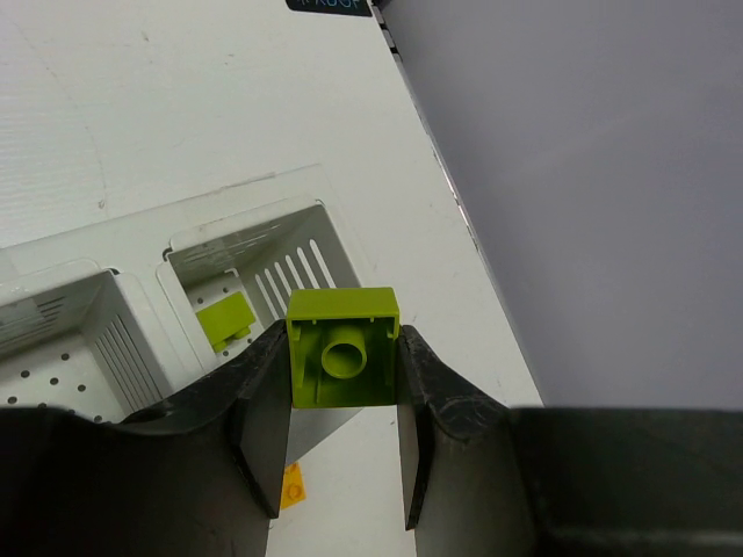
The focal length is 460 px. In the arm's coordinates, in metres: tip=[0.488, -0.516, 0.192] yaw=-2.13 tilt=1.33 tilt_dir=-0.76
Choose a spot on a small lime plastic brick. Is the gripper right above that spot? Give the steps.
Small lime plastic brick: at (344, 330)
Spot straight below the gripper: (346, 334)
Error right in the image ≈ -0.011 m
Error up in the image ≈ -0.003 m
Image right, in the arm's axes = (cos(yaw), sin(yaw)) = (cos(-2.13), sin(-2.13)) = (-0.531, -0.848)
Image up, in the arm's axes = (-sin(yaw), cos(yaw)) = (0.848, -0.531)
Move = error right × image right + error up × image up = -0.011 × (-0.531, -0.848) + (-0.003) × (0.848, -0.531) = (0.003, 0.011) m
Target = tip + move = (0.488, -0.516) + (0.003, 0.011) = (0.491, -0.505) m
Distance to move = √(0.003² + 0.011²) = 0.011 m
Lined up (within 0.02 m)? 0.011 < 0.02, so yes
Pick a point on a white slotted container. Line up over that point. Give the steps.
White slotted container: at (76, 353)
Spot straight below the gripper: (346, 334)
Error right in the image ≈ -0.062 m
Error up in the image ≈ 0.010 m (measured in the arm's xy plane; from this camera angle, the point appears below the landing spot)
Image right, in the arm's axes = (cos(yaw), sin(yaw)) = (cos(-2.13), sin(-2.13)) = (-0.531, -0.848)
Image up, in the arm's axes = (-sin(yaw), cos(yaw)) = (0.848, -0.531)
Move = error right × image right + error up × image up = -0.062 × (-0.531, -0.848) + 0.010 × (0.848, -0.531) = (0.041, 0.047) m
Target = tip + move = (0.488, -0.516) + (0.041, 0.047) = (0.529, -0.469) m
Distance to move = √(0.041² + 0.047²) = 0.062 m
Lined up before moving (within 0.02 m)? 0.062 ≥ 0.02, so no
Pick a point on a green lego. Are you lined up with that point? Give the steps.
Green lego: at (228, 319)
Spot straight below the gripper: (346, 334)
Error right in the image ≈ -0.002 m
Error up in the image ≈ 0.028 m
Image right, in the arm's axes = (cos(yaw), sin(yaw)) = (cos(-2.13), sin(-2.13)) = (-0.531, -0.848)
Image up, in the arm's axes = (-sin(yaw), cos(yaw)) = (0.848, -0.531)
Move = error right × image right + error up × image up = -0.002 × (-0.531, -0.848) + 0.028 × (0.848, -0.531) = (0.025, -0.013) m
Target = tip + move = (0.488, -0.516) + (0.025, -0.013) = (0.513, -0.529) m
Distance to move = √(0.025² + (-0.013)²) = 0.028 m
Lined up (within 0.02 m)? 0.028 ≥ 0.02, so no
